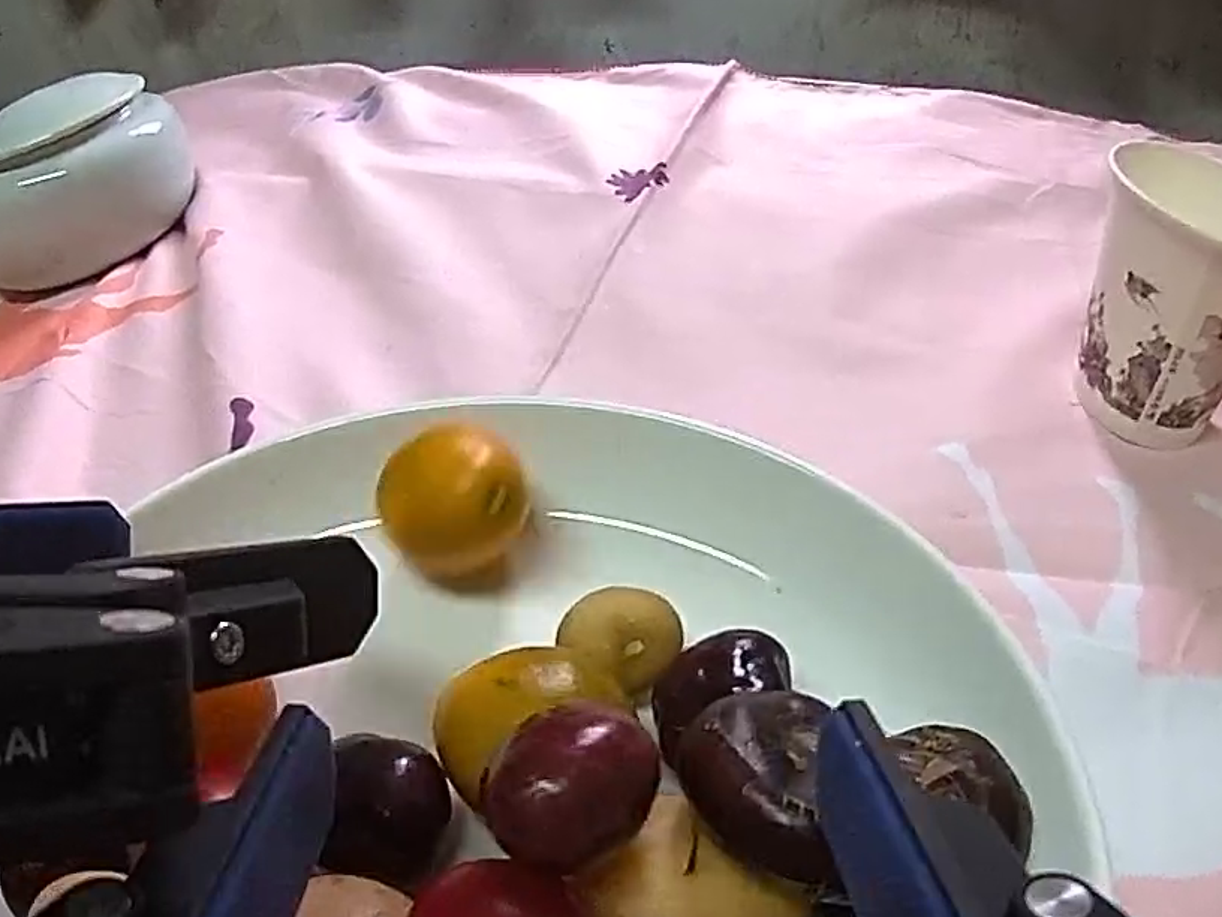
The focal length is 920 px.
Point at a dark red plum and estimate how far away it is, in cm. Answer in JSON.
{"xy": [572, 784], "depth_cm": 13.3}
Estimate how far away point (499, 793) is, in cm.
13.7
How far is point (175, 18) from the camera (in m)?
1.07
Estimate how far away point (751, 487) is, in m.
0.23
